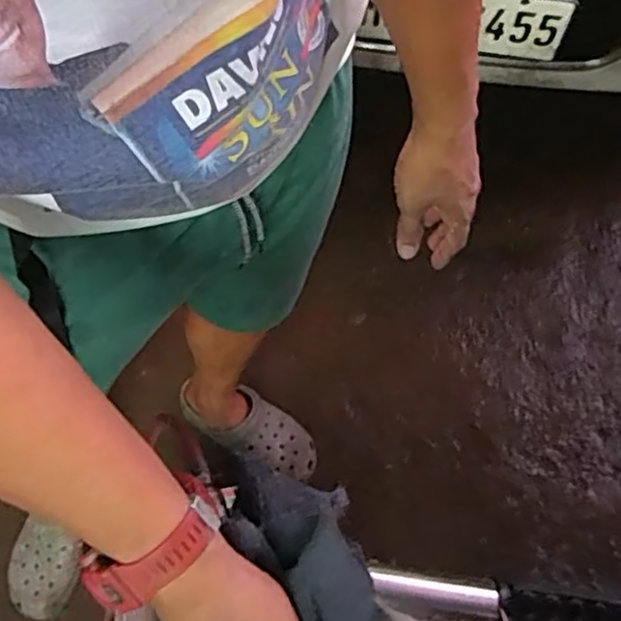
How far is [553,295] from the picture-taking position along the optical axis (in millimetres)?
1417

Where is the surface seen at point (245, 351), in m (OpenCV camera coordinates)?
(-0.095, 0.055, 1.019)

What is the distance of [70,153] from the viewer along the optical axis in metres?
0.329

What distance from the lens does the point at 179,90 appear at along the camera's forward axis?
1.113 ft

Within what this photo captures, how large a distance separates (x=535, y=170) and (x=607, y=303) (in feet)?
1.132

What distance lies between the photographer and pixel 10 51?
0.257m

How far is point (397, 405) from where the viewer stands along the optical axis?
1.323m

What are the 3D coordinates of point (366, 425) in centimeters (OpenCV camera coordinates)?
(10.5, 20.7, 130.0)

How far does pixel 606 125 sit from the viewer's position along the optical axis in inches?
61.74

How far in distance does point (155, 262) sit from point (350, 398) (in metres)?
0.802

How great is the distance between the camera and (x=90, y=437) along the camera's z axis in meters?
0.351

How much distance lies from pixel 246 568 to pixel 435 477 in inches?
35.96

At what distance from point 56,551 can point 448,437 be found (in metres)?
0.698

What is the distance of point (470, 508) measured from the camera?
1240mm

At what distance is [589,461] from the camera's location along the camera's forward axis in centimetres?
128.2

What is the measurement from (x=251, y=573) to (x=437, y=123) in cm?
33.5

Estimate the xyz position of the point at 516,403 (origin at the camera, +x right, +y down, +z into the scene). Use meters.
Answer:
(0.394, 0.170, 1.328)
